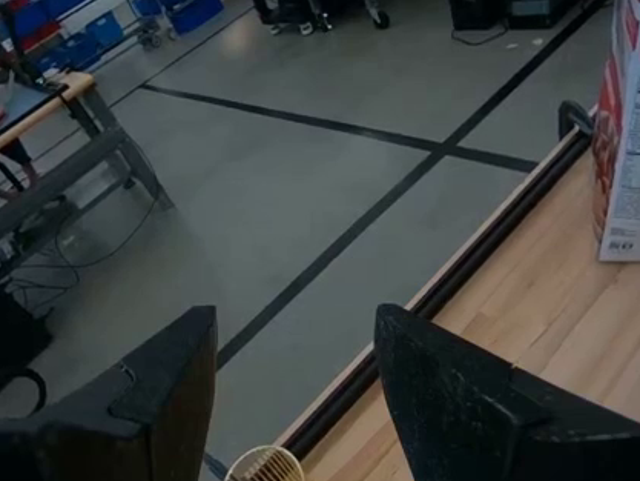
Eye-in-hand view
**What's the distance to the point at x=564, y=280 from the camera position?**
24.1 inches

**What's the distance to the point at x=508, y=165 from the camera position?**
85.3 inches

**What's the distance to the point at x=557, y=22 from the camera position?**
115.4 inches

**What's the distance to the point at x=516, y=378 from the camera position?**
3.0 inches

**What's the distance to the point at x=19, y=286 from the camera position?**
104.0 inches

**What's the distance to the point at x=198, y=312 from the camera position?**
3.8 inches

